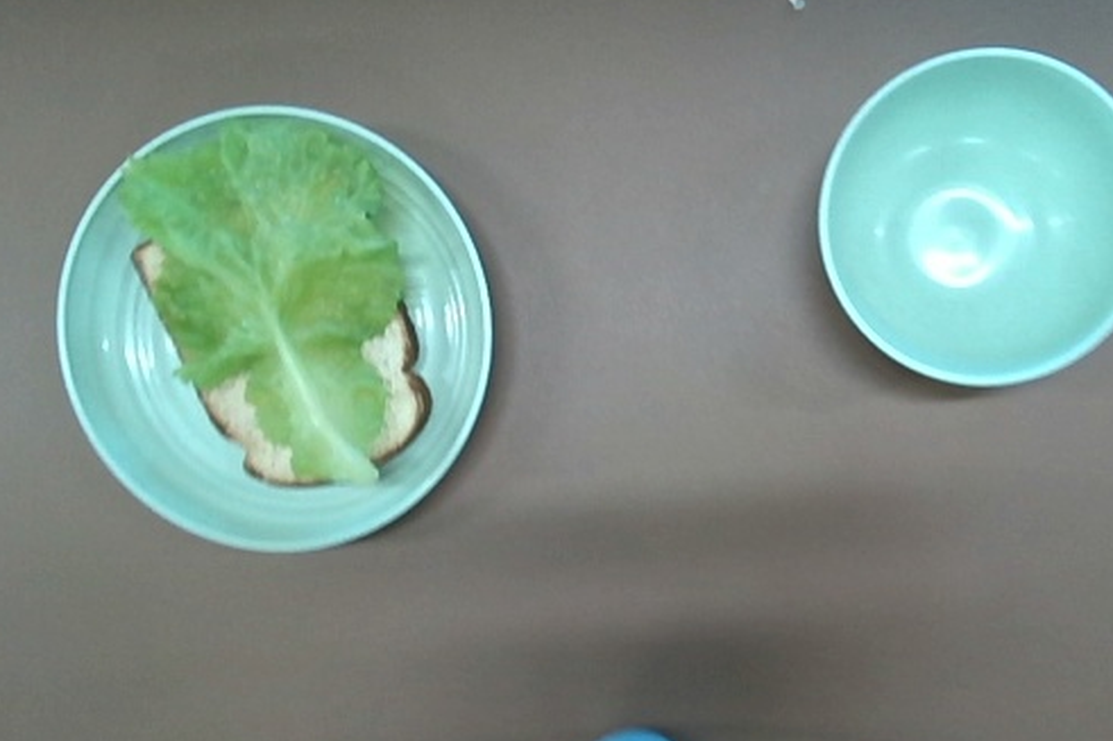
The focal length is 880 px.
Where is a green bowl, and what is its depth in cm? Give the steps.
Position in the image: (987, 198)
Opposite edges: (989, 48), (989, 384)
Apparent size = 384 - 48 = 336 px
Real size ~ 13.5 cm
Distance from the camera = focal length * real size / apparent size = 880 * 13.5 / 336 = 35.4 cm
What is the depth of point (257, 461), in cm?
40.6
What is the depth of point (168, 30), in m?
0.415
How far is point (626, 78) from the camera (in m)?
0.408
